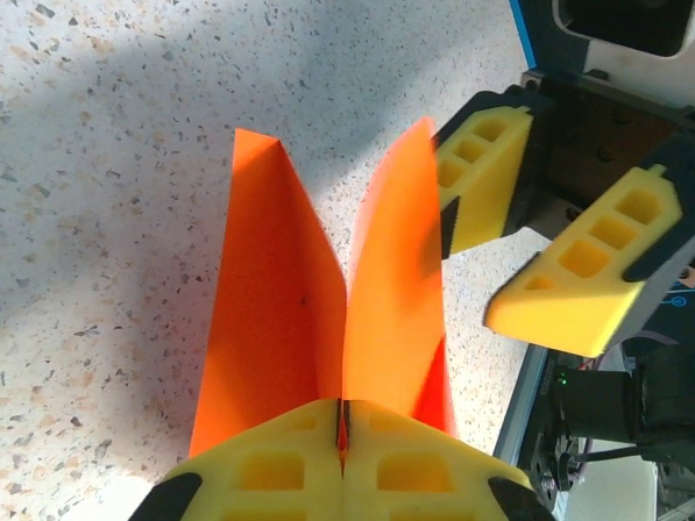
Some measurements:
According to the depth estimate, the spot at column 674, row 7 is thirteen centimetres from the camera.
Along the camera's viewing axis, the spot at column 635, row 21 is fourteen centimetres out.
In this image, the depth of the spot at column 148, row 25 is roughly sixteen centimetres.
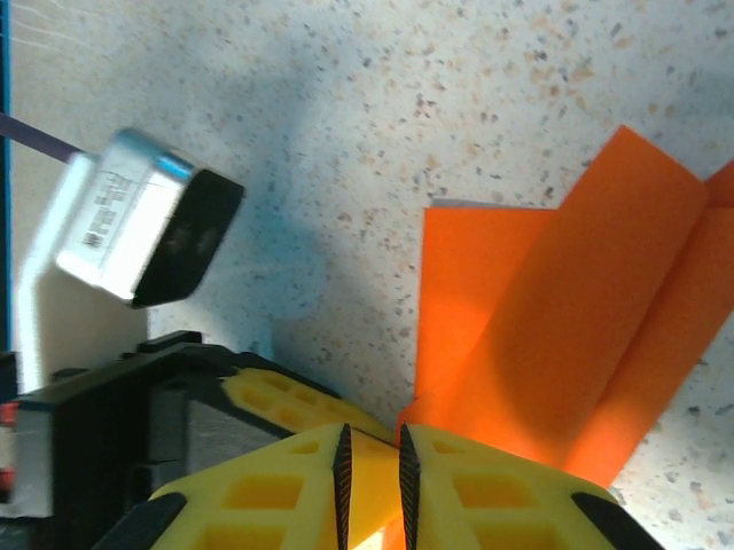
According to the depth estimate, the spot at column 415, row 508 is eight centimetres from the camera.
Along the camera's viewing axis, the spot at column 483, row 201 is twelve centimetres out.
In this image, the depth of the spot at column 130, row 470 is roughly twelve centimetres.
